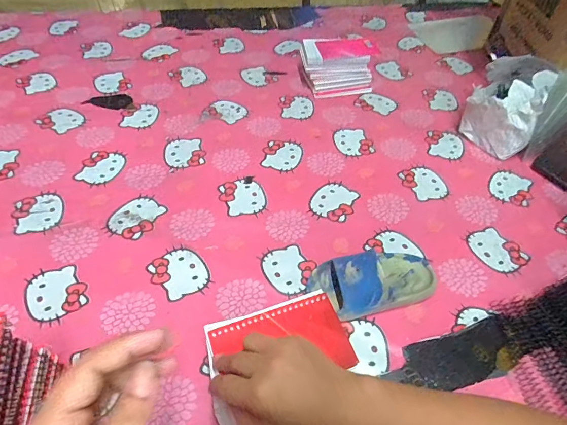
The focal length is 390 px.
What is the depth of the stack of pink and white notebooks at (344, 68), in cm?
84.1
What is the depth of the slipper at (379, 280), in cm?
51.6
